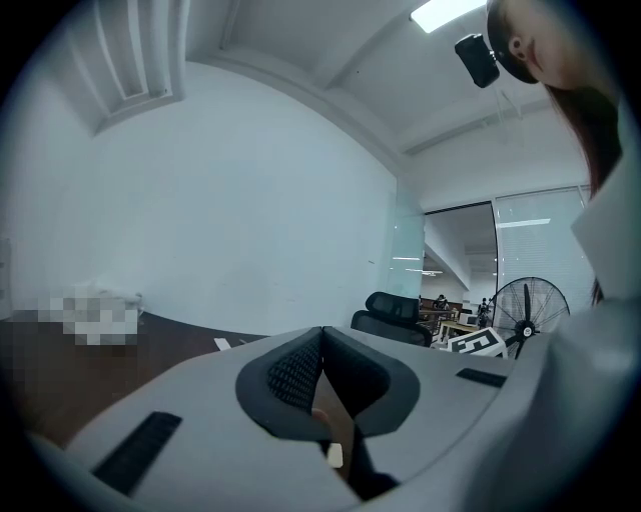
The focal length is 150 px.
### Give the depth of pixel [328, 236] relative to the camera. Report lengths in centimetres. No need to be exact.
116 centimetres.

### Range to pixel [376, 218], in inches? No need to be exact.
Around 59 inches.

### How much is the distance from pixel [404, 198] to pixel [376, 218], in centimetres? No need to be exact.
It's about 52 centimetres.

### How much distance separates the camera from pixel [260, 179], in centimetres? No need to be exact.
I'd say 89 centimetres.

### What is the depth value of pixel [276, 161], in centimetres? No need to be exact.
The depth is 95 centimetres.

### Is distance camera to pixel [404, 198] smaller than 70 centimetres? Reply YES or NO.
NO

